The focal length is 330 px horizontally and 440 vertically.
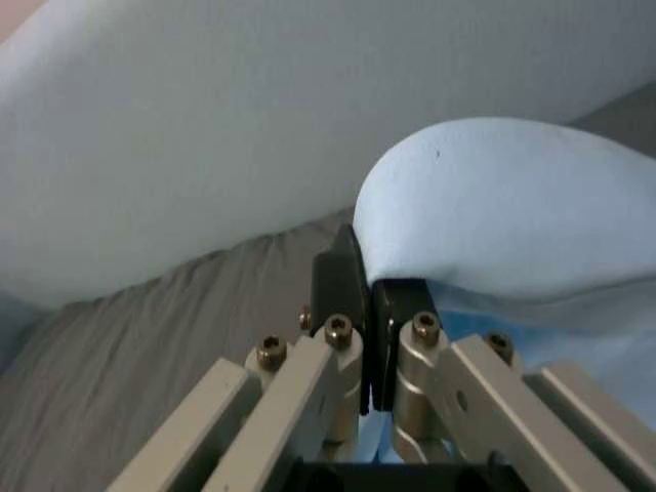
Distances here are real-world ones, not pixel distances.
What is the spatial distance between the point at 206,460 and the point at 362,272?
0.073 meters

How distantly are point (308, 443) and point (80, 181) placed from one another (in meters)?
0.682

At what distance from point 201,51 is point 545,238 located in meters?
0.449

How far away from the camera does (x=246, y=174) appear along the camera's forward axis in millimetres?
546

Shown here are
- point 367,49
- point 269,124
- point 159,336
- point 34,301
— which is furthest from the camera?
point 34,301

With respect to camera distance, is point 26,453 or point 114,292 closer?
point 26,453

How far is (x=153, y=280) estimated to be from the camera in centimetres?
71.0

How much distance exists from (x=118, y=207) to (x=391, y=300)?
0.653m

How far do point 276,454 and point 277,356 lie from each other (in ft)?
0.104

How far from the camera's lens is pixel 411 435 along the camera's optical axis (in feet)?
0.330

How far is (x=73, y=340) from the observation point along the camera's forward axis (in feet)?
2.357

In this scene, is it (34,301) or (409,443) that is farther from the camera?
(34,301)

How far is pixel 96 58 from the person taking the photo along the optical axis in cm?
46.1

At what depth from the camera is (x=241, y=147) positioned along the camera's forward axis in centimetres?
51.8

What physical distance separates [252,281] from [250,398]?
48.1cm

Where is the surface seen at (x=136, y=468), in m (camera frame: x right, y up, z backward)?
(-0.033, -0.029, -0.059)

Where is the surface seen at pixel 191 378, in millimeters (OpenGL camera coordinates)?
(-198, -145, -495)

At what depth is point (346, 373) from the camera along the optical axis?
0.307 ft

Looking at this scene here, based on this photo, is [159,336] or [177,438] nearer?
[177,438]

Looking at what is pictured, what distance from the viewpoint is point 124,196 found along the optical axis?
1.965 feet

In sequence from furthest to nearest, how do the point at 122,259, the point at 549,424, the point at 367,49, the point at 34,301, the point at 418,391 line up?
the point at 34,301, the point at 122,259, the point at 367,49, the point at 418,391, the point at 549,424

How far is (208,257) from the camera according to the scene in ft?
2.136

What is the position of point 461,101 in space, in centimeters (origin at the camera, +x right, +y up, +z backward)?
(18.5, 14.8, -44.8)
